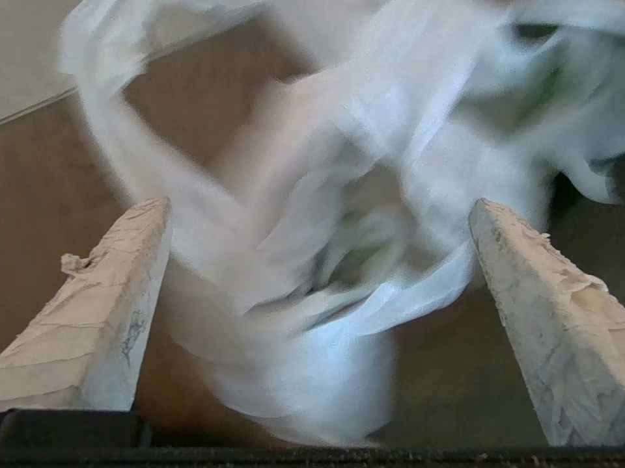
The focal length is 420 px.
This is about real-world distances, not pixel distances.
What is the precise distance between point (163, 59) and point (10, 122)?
22.3cm

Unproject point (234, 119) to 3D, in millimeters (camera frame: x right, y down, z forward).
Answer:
(-88, -129, 468)

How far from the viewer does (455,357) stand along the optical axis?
0.520 m

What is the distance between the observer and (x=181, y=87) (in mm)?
464

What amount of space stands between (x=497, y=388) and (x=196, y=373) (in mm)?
394

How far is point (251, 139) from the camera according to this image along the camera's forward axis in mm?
474

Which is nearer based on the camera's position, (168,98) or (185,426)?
(168,98)

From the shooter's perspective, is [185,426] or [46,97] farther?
[185,426]

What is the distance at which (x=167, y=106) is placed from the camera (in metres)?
0.472

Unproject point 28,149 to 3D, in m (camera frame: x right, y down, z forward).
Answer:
(-0.360, -0.107, 0.509)

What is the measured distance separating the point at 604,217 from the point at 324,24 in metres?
0.361

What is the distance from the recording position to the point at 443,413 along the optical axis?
1.828 ft

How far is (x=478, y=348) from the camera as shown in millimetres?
520

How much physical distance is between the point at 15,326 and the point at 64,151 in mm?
296

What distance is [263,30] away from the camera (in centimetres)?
43.7

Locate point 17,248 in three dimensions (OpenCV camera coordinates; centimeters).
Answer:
(-41.2, 2.0, 55.8)

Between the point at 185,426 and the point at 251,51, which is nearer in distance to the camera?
the point at 251,51

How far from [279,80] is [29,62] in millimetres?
301

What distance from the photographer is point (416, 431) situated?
0.584 meters

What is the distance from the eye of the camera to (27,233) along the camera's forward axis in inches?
21.58

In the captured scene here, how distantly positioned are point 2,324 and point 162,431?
29.3 cm
